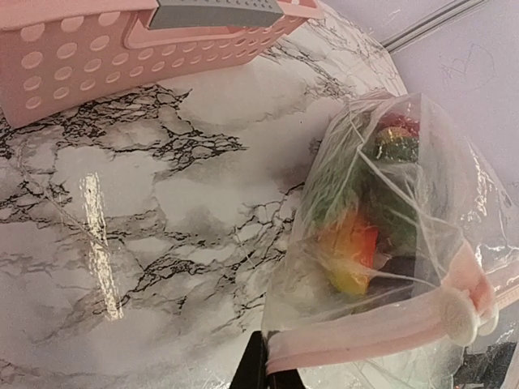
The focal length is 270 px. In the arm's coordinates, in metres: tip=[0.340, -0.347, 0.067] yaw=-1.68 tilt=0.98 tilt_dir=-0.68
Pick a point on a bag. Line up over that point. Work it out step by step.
Bag: pixel (353, 293)
Going straight down, the gripper lands at: (267, 341)
Error right in the picture ≈ 0.103 m
Error up in the picture ≈ 0.015 m
Picture right, in the arm's axes = (cos(yaw), sin(yaw)) = (cos(-1.68), sin(-1.68)) = (-0.109, -0.994)
Picture up, in the arm's axes = (-sin(yaw), cos(yaw)) = (0.994, -0.109)
Move = error right × picture right + error up × picture up = 0.103 × (-0.109, -0.994) + 0.015 × (0.994, -0.109) = (0.004, -0.104) m
Goal = tip + move = (0.340, -0.347) + (0.004, -0.104) = (0.344, -0.451) m
Distance to move = √(0.004² + (-0.104)²) = 0.104 m
Lined up before the move (within 0.02 m)? 0.104 ≥ 0.02, so no
